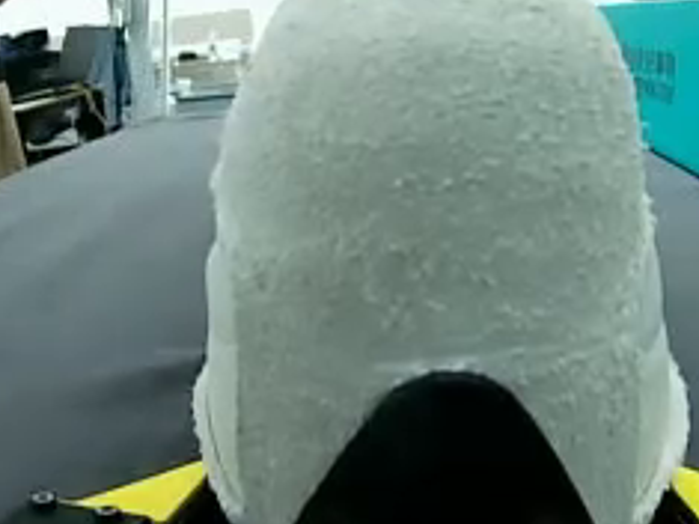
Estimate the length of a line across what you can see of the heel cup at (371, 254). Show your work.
Real size ~ 6.0 cm
Edges: (210, 253), (659, 257)
Apparent size = sqrt((659 - 210)**2 + (257 - 253)**2) = 449 px
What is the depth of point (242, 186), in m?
0.076
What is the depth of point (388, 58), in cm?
6.8
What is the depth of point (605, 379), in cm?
7.7
